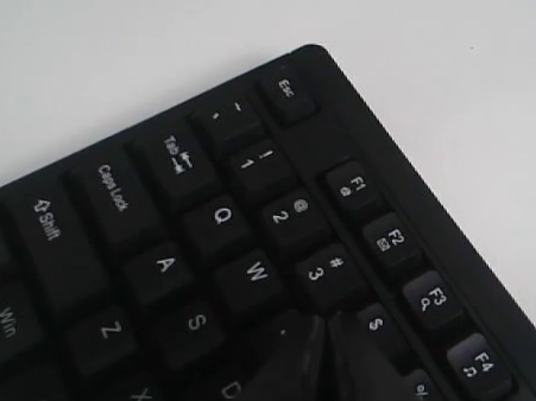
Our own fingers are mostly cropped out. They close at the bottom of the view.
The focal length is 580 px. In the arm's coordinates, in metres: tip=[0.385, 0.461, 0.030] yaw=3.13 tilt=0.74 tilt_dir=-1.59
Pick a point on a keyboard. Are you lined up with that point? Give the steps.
Keyboard: at (113, 285)
Where the gripper would land, going straight down: (321, 397)
Gap right in the image ≈ -0.053 m
Gap up in the image ≈ 0.027 m
Image right, in the arm's axes = (cos(yaw), sin(yaw)) = (cos(3.13), sin(3.13)) = (-1.000, 0.012)
Image up, in the arm's axes = (-sin(yaw), cos(yaw)) = (-0.012, -1.000)
Move = gap right × image right + gap up × image up = -0.053 × (-1.000, 0.012) + 0.027 × (-0.012, -1.000) = (0.053, -0.028) m
New position = tip + move = (0.385, 0.461) + (0.053, -0.028) = (0.438, 0.433) m
Distance to move = √(0.053² + (-0.028)²) = 0.060 m
Lined up (within 0.02 m)? 0.060 ≥ 0.02, so no
